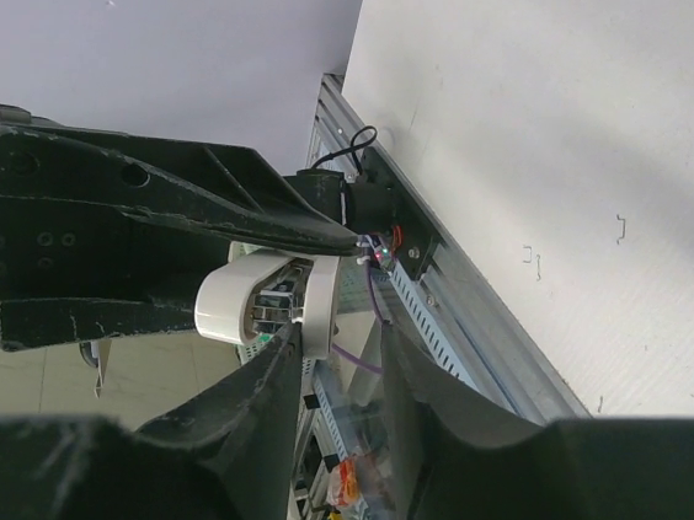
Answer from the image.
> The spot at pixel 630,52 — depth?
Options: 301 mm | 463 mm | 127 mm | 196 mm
301 mm
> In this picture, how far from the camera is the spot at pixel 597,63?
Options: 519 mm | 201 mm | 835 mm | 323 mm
323 mm
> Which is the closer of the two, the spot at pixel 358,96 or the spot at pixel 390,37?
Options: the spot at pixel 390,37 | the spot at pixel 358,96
the spot at pixel 390,37
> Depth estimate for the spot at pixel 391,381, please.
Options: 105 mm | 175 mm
105 mm
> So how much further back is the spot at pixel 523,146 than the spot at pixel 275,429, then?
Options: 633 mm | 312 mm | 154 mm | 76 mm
312 mm
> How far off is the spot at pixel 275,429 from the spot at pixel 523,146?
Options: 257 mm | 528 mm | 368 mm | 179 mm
368 mm
